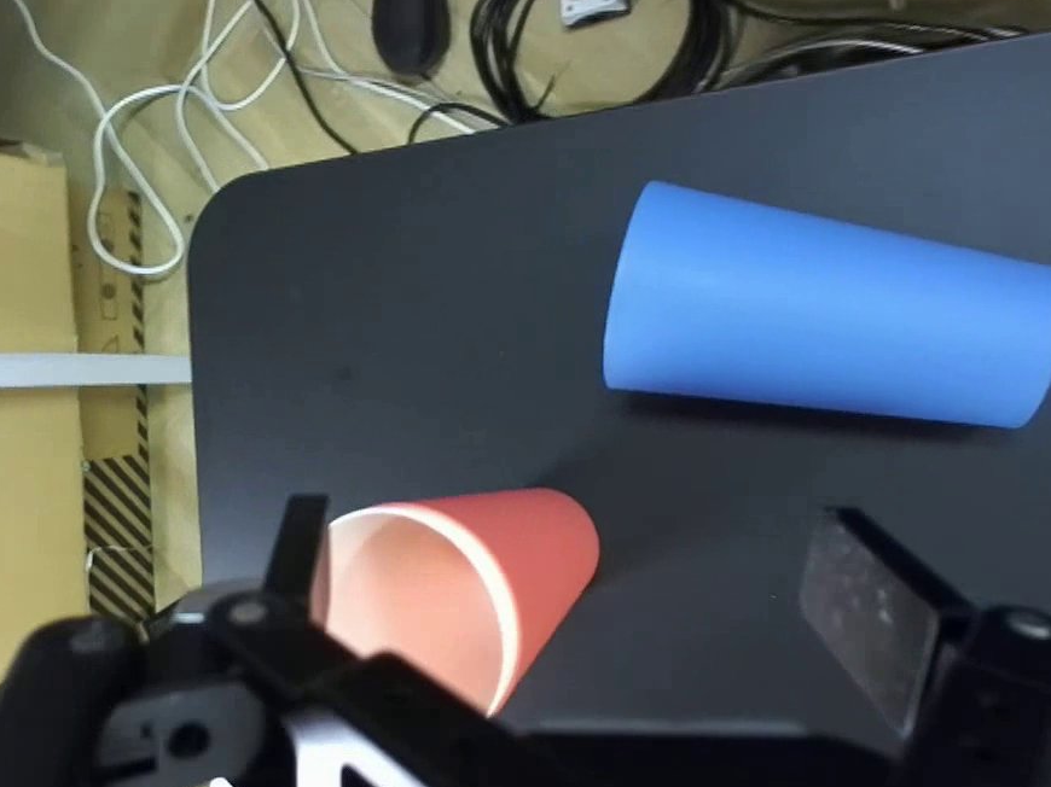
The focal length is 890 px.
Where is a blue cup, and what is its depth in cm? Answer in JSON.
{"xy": [837, 309], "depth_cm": 32.6}
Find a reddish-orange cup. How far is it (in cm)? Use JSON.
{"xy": [540, 549], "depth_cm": 35.0}
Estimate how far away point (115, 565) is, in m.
1.50
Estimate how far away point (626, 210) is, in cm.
42.4
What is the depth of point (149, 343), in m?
1.57
